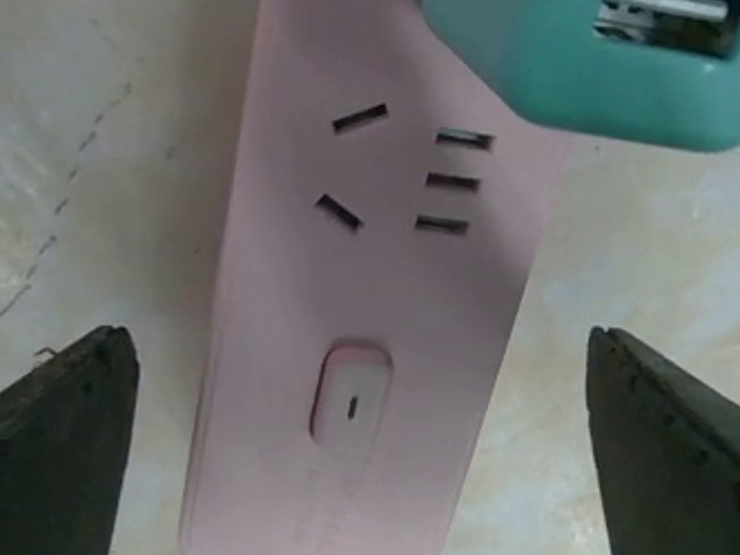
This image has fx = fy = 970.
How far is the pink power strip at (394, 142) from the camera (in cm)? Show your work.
True span: about 4.3 cm
Edges: (244, 118), (557, 168)
Apparent span = sqrt((557 - 244)^2 + (168 - 118)^2) = 317 px
Distance from the camera = focal length * true span / apparent span = 970 * 4.3 / 317 = 13.2 cm
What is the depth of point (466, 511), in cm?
19.2
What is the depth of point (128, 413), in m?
0.145
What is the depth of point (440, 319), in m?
0.140
